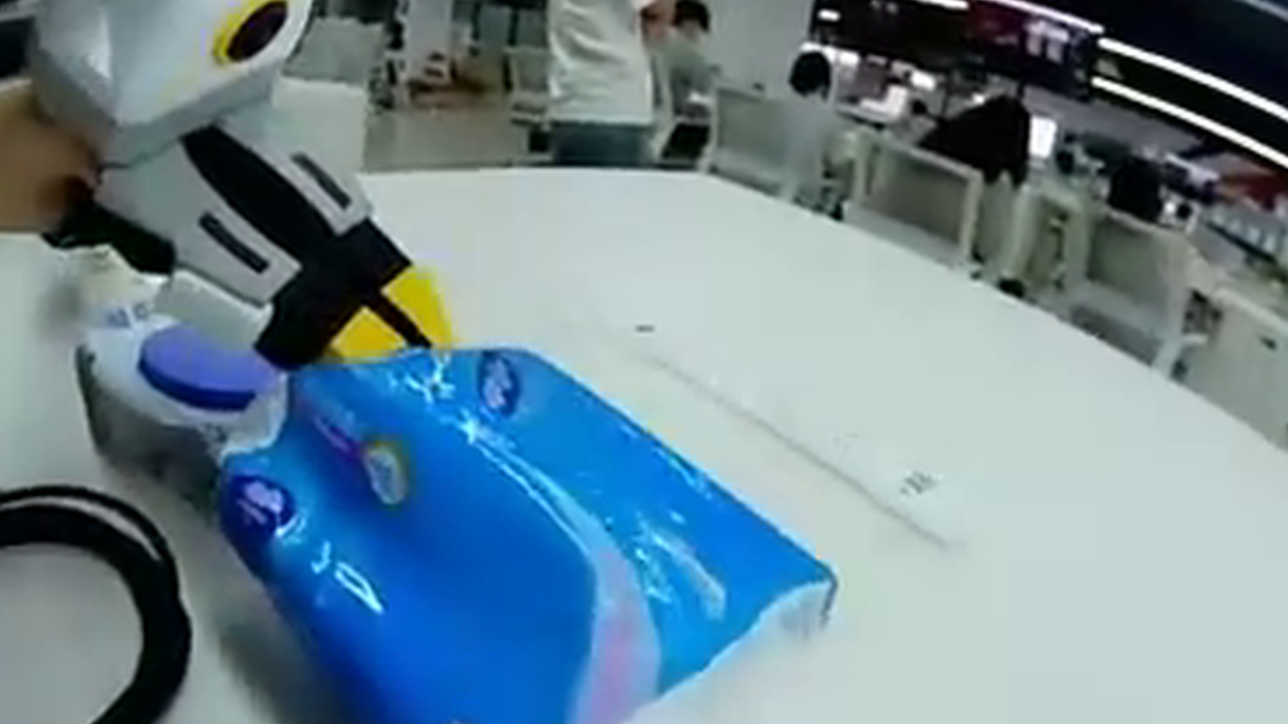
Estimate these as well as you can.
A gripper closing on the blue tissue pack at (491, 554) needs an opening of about 104 millimeters.
